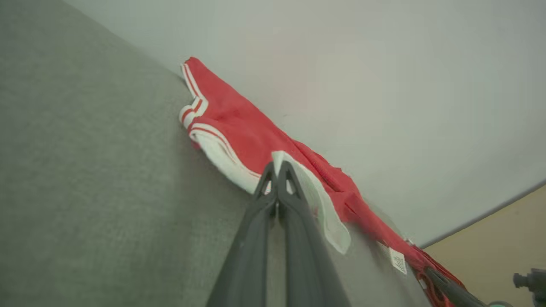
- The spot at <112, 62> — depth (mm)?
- About 195mm.
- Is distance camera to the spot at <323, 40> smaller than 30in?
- Yes.
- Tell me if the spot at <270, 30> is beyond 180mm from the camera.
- Yes.
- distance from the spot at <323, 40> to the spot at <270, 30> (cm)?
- About 11.2cm.
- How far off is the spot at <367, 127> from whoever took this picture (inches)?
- About 22.8in.
